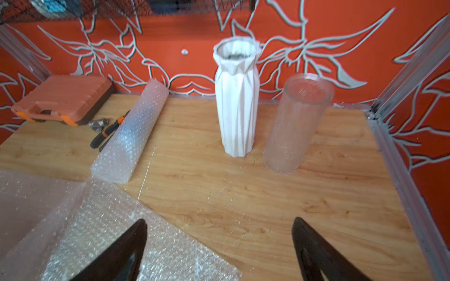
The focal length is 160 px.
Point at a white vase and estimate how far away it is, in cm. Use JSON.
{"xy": [236, 54], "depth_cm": 26.5}
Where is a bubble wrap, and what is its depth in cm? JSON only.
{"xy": [113, 167], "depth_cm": 36.1}
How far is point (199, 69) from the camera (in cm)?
50.7
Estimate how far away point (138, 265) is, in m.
0.086
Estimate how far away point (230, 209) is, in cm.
33.6
